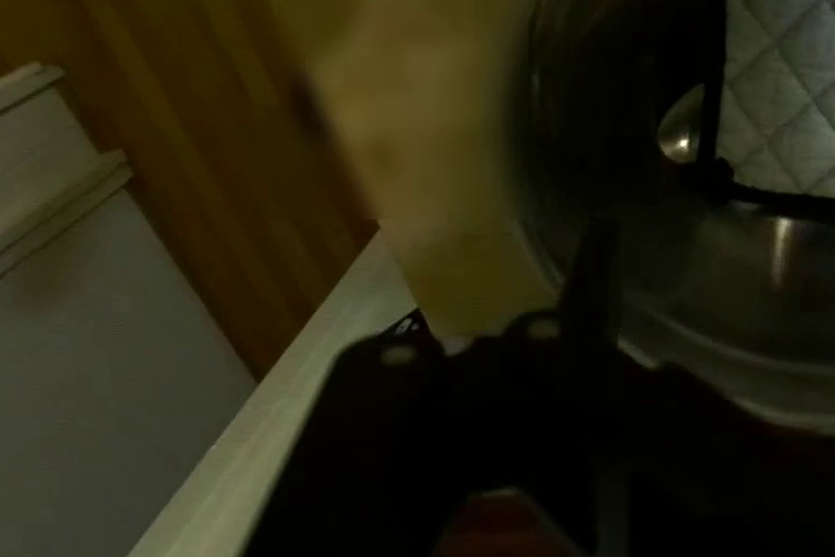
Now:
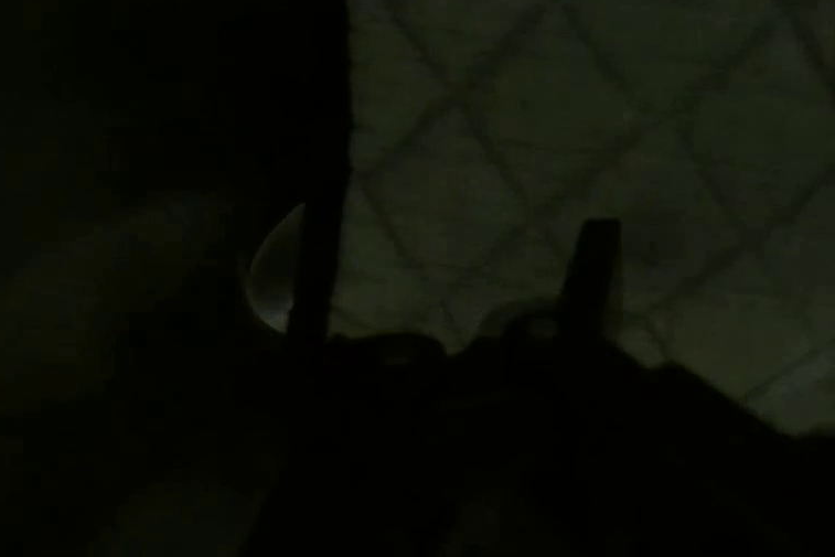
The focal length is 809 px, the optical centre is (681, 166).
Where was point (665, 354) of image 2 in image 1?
out of view
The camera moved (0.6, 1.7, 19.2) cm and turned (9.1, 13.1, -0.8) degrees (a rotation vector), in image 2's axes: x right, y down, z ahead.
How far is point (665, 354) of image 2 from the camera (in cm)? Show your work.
Same point in image 1: out of view, so can't triangulate
Estimated depth ≈ 17.7 cm
